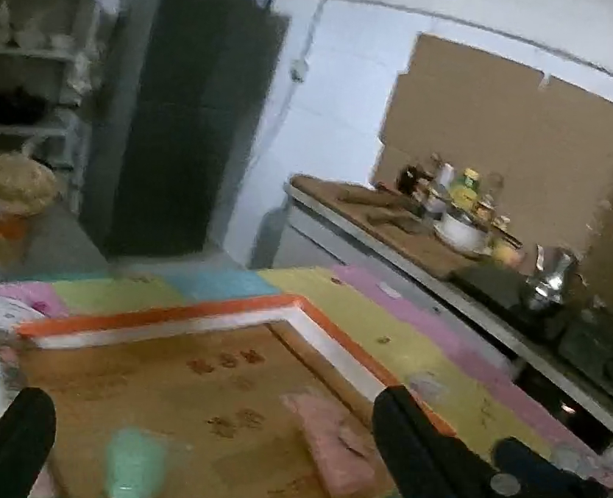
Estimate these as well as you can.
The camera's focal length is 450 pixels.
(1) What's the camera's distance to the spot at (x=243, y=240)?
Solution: Around 2.45 m.
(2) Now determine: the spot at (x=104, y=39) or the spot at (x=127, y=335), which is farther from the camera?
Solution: The spot at (x=104, y=39).
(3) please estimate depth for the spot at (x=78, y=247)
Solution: Around 1.03 m.
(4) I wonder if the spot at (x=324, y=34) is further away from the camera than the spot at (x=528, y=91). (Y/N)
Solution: Y.
